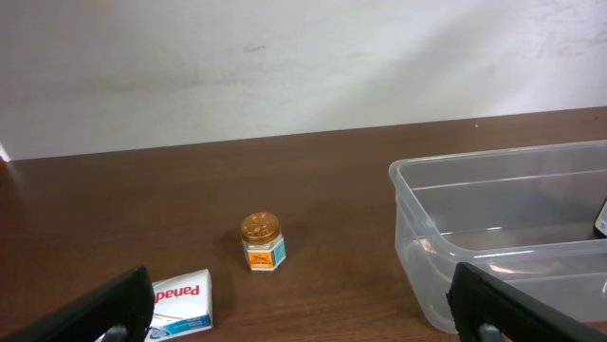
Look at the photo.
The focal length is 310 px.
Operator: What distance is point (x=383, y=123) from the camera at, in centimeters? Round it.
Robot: around 63 centimeters
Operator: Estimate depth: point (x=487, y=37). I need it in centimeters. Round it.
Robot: around 56 centimeters
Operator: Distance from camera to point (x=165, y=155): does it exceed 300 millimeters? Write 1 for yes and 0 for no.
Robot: 1
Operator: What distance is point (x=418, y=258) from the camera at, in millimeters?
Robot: around 260 millimeters
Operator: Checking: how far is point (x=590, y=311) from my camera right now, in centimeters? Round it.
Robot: around 24 centimeters
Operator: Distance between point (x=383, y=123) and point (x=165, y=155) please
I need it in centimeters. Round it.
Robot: around 43 centimeters
